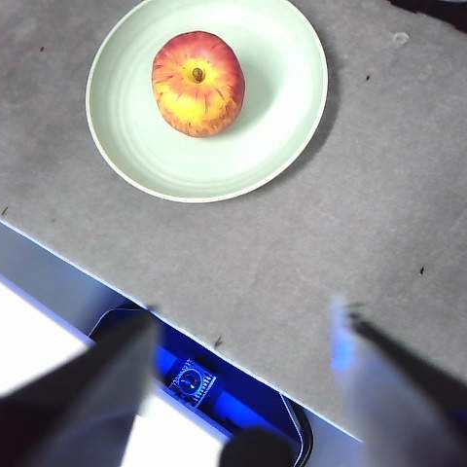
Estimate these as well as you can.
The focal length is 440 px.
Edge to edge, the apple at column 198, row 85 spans seven centimetres.
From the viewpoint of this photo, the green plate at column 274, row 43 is thirty-eight centimetres away.
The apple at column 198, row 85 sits thirty-one centimetres from the camera.
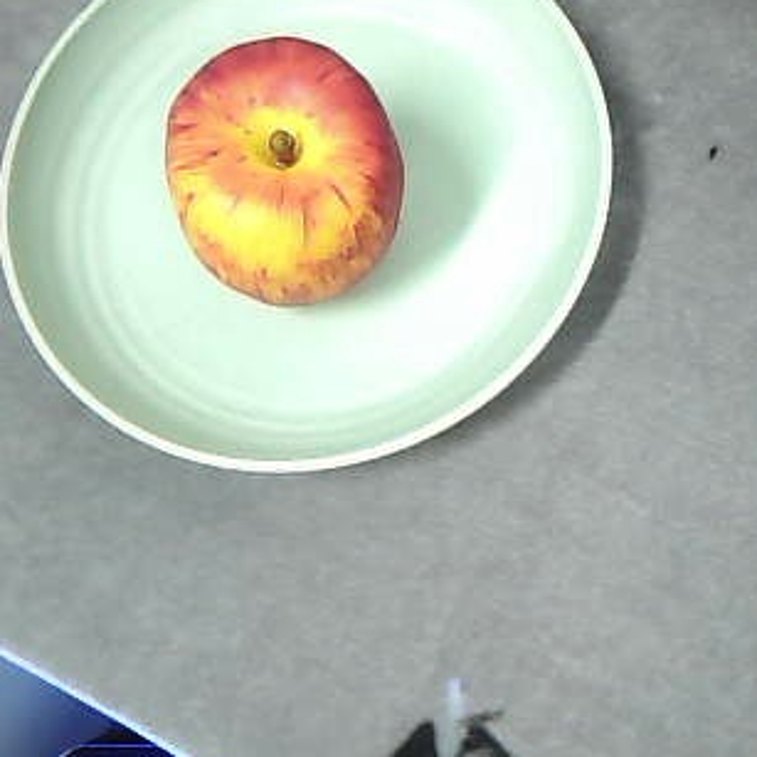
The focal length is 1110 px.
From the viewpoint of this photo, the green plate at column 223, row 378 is thirty-seven centimetres away.
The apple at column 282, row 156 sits thirty-one centimetres from the camera.
